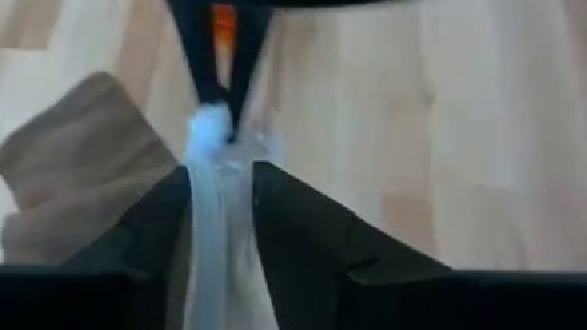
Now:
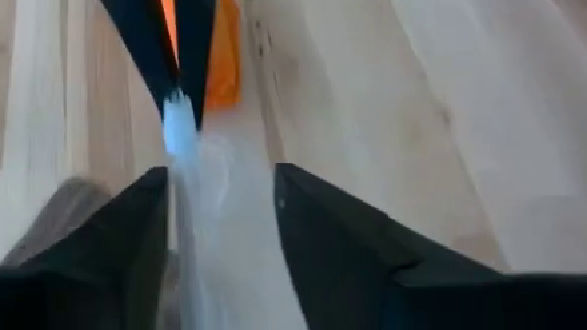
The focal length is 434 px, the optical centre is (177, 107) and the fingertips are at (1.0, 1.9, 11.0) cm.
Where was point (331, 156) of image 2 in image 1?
[320, 117]
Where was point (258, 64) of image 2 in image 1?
[282, 24]
